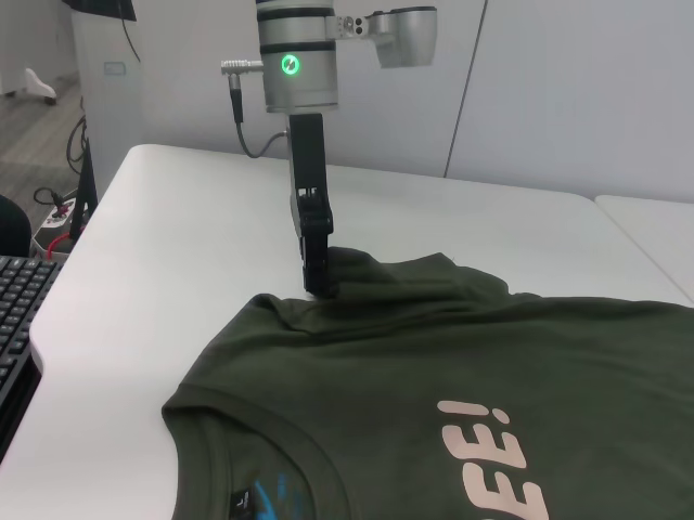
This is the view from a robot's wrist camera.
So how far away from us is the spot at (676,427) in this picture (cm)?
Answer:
47.6 cm.
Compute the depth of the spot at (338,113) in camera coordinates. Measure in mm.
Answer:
788 mm.
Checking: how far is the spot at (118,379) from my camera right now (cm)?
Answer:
43.6 cm.
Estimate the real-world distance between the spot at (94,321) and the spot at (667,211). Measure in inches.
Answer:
27.5 in.
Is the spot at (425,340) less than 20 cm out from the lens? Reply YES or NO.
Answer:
NO.
